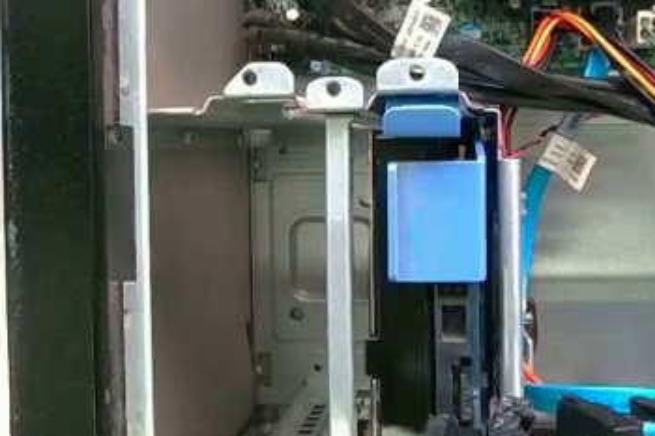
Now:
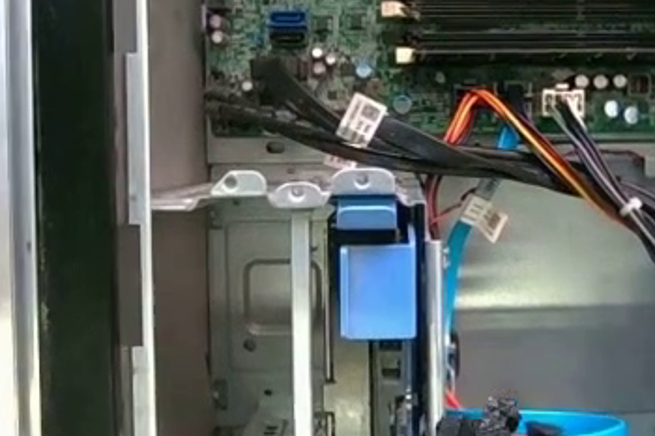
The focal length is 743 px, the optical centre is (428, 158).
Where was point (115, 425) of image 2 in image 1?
[99, 380]
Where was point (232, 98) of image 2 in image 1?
[274, 22]
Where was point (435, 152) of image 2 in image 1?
[510, 75]
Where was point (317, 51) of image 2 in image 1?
out of view
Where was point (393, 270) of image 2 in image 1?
[457, 191]
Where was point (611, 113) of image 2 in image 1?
out of view
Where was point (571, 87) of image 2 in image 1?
out of view
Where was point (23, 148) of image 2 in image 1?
hidden
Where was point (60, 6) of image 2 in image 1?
out of view
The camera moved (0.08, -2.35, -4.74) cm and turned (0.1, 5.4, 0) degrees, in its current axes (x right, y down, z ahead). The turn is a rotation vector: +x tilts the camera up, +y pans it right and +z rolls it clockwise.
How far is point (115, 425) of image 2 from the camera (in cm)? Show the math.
Match in image 1: (99, 380)
Lens distortion: small
Corrected for the turn = (99, 380) rotated by (-0.1, -5.4, 0) degrees = (11, 392)
Parallax in x = 11 - 115 = -104 px
Pixels from centre = 11 - 428 = -417 px
Depth = (focal length * move right - pixels from centre * move ahead) / parallax = (743 * 0.08 - (-417) * (-4.74)) / (-104) = (59.44 - 1976.58) / (-104) = -1917.14 / (-104) = 18.4 cm
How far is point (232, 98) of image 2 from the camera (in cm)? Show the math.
Match in image 1: (274, 22)
Lens distortion: small
Corrected for the turn = (274, 22) rotated by (-0.1, -5.4, 0) degrees = (199, 20)
Parallax in y = 20 - 98 = -78 px
Pixels from centre = 20 - 158 = -138 px
Depth = (focal length * move down - pixels from centre * move ahead) / parallax = (743 * (-2.35) - (-138) * (-4.74)) / (-78) = (-1746.05 - 654.12) / (-78) = -2400.17 / (-78) = 30.8 cm
